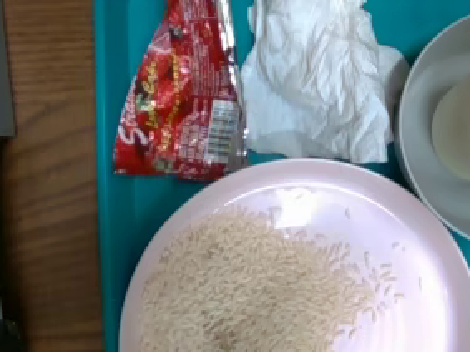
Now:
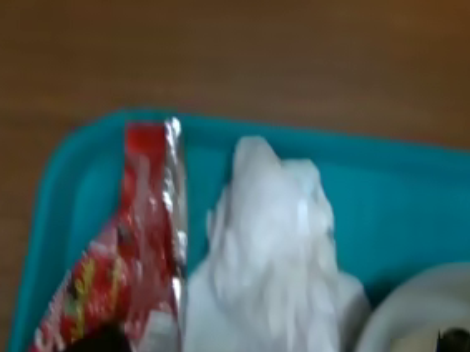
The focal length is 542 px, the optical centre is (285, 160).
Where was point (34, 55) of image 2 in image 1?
out of view
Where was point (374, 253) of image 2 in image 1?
[409, 24]
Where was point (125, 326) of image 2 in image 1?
[192, 115]
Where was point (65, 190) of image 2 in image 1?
[115, 3]
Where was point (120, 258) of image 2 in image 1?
[176, 57]
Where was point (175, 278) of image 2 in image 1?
[228, 67]
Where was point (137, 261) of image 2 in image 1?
[192, 57]
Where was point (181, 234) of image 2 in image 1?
[227, 27]
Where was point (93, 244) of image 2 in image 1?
[151, 48]
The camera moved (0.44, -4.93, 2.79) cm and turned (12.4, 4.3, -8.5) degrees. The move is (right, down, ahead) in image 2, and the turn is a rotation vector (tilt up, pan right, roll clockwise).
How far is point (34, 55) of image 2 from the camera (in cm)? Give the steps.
Match in image 1: out of view, so can't triangulate
Depth ~ 28.9 cm
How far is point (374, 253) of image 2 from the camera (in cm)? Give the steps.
Match in image 1: (409, 24)
Lens distortion: small
Corrected for the turn = (409, 24) rotated by (-12.4, -4.3, 8.5) degrees = (374, 161)
Parallax in y = 161 - 253 = -92 px
Pixels from centre = 161 - 160 = 1 px
Depth = (focal length * move down - pixels from centre * move ahead) / parallax = (542 * (-4.93) - 1 * 2.79) / (-92) = (-2672.06 - 2.79) / (-92) = -2674.85 / (-92) = 29.1 cm
